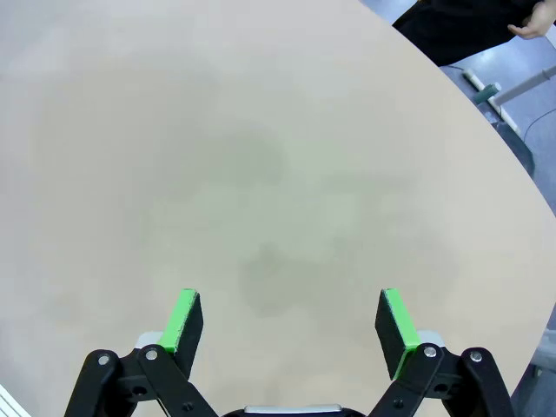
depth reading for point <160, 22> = 0.27 m.
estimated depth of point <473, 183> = 0.31 m.
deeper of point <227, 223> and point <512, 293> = Point <512, 293>.
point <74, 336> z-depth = 0.22 m.
